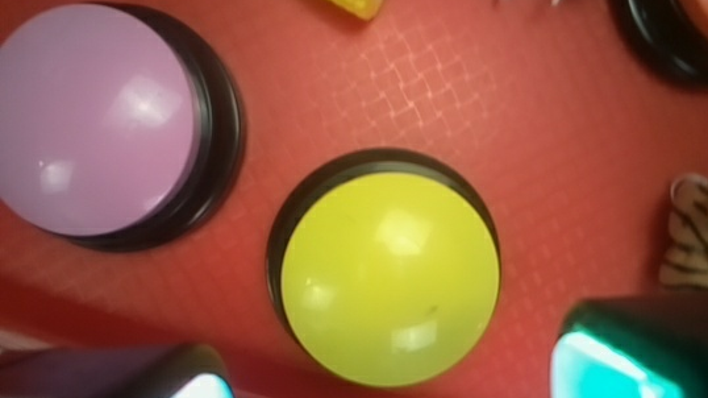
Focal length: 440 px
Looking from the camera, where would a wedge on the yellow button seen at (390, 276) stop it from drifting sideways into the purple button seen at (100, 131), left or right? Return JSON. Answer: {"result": "left"}
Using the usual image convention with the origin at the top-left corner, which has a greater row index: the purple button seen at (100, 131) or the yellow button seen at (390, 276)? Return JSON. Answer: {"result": "the yellow button"}
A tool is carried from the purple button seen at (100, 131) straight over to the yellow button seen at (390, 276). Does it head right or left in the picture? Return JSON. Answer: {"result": "right"}
